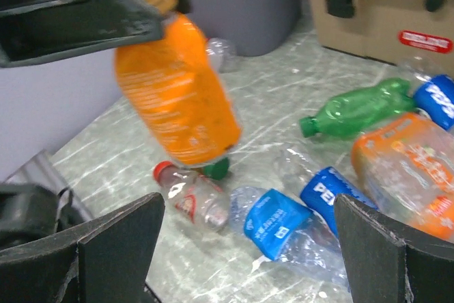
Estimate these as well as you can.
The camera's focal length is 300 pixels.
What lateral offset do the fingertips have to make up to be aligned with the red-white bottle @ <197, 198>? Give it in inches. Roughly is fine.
Left: 3 inches.

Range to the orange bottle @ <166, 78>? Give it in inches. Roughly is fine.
7 inches.

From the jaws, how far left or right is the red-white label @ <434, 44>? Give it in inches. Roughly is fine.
Right: 10 inches.

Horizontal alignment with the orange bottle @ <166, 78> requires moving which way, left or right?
Left.

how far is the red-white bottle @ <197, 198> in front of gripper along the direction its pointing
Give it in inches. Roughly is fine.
5 inches.

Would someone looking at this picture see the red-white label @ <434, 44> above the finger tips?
Yes.

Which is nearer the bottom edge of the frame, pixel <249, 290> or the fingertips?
Pixel <249, 290>.

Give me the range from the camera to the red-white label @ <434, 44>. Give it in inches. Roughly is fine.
17 inches.

